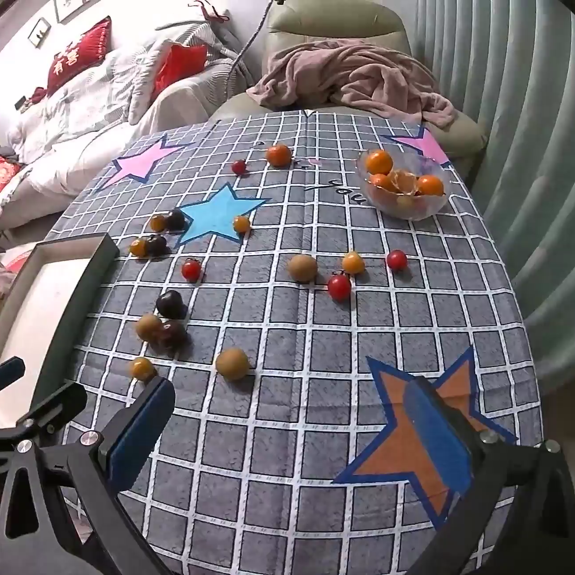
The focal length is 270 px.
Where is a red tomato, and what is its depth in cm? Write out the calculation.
Pixel: (339, 284)
Edges: (337, 274), (340, 301)
Size in the image = √((340 − 337)² + (301 − 274)²) = 27 px
Actual size ≈ 2.4 cm
Depth = focal length × actual size ÷ size in the image = 270 × 2.4 ÷ 27 = 24.0 cm
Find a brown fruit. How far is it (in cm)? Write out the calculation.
Pixel: (303, 266)
Edges: (287, 268), (317, 268)
Size in the image = 317 − 287 = 30 px
Actual size ≈ 2.8 cm
Depth = focal length × actual size ÷ size in the image = 270 × 2.8 ÷ 30 = 25.2 cm
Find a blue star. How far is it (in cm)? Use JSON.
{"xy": [212, 216], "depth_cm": 33.3}
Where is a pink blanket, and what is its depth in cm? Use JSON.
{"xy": [359, 74], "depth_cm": 65.5}
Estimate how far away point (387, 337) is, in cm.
22.6
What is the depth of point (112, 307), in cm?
26.5
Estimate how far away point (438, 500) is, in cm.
14.4
